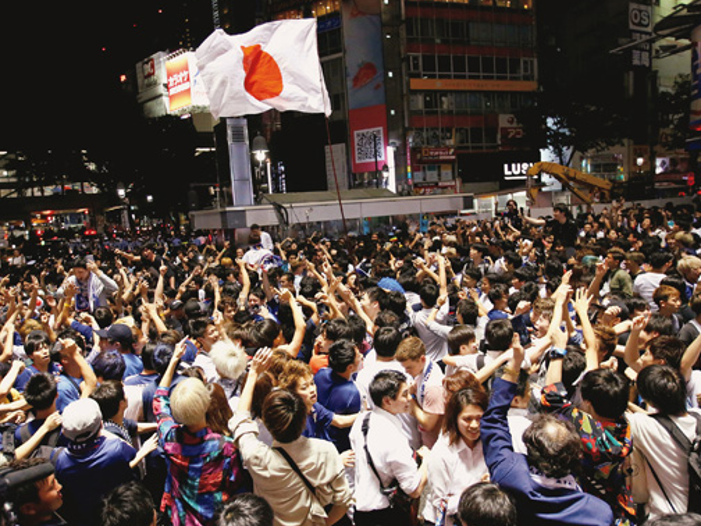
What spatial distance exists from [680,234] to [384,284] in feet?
17.1

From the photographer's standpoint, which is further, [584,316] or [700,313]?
[700,313]

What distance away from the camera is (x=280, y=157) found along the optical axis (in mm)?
44024

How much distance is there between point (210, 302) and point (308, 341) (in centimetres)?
263

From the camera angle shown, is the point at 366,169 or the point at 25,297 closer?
the point at 25,297

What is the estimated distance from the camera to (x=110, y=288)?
8.20 metres

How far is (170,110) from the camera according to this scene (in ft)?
142

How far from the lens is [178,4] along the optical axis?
57.6 metres

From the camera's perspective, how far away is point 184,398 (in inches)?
110

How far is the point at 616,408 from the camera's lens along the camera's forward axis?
2.63 metres

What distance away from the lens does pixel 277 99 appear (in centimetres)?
970

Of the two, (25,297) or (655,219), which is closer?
(25,297)

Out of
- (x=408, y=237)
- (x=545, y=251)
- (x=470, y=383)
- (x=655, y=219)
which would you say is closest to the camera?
(x=470, y=383)

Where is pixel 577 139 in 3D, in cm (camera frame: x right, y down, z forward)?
(1671, -905, 3911)

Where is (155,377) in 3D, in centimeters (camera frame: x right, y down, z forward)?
(-175, 103, 457)

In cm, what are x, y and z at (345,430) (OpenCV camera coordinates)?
(-4, 120, 369)

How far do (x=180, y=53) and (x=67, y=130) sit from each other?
11.1 m

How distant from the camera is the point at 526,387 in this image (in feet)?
11.1

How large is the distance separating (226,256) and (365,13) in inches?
1251

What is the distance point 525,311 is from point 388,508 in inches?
125

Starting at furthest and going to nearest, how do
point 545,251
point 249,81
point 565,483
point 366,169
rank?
point 366,169 > point 545,251 > point 249,81 > point 565,483

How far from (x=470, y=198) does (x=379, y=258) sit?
16.2 meters

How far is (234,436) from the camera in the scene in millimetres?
2915
